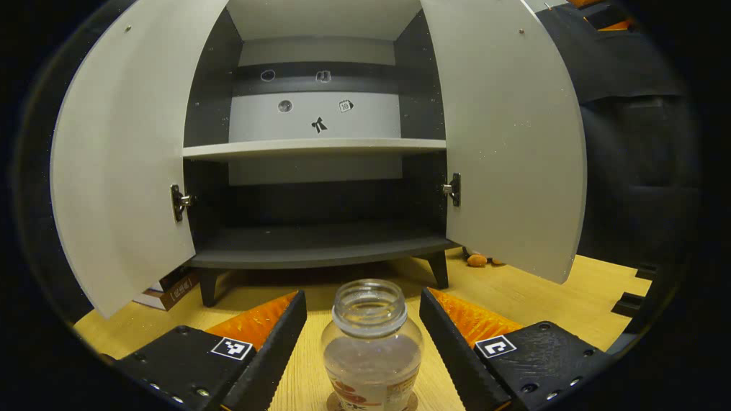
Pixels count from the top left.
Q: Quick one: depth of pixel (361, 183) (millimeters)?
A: 615
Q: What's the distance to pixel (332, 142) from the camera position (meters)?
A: 0.329
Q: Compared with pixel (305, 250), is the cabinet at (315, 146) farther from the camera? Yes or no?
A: no
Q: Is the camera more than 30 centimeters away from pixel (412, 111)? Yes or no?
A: yes
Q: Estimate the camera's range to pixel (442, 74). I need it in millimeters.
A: 357
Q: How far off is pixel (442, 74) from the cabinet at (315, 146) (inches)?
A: 11.5
